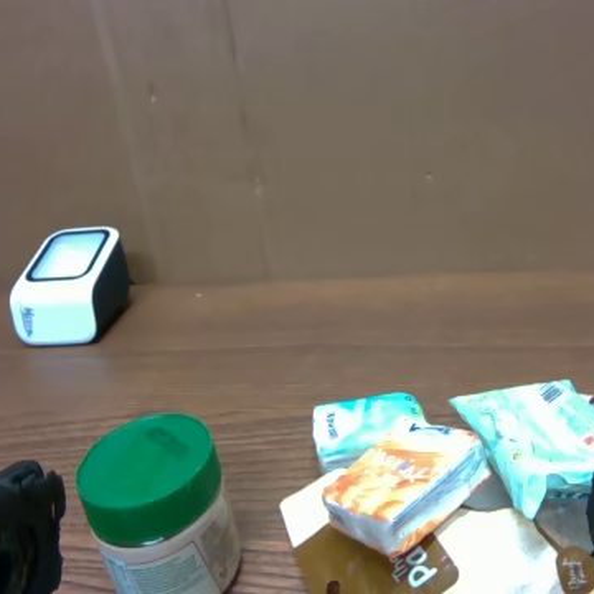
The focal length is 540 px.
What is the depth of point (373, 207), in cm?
60.7
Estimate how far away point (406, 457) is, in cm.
27.8
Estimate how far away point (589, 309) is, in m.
0.519
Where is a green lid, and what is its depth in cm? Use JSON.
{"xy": [149, 471], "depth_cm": 25.0}
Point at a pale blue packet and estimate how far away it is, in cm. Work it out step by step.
Location: (355, 423)
Opposite edges: (315, 440), (421, 414)
Span in the image = √((421 - 315)² + (440 - 414)²) = 109 px
Actual span ≈ 7.1 cm
Distance = focal length · actual span / span in the image = 540 · 7.1 / 109 = 35.2 cm
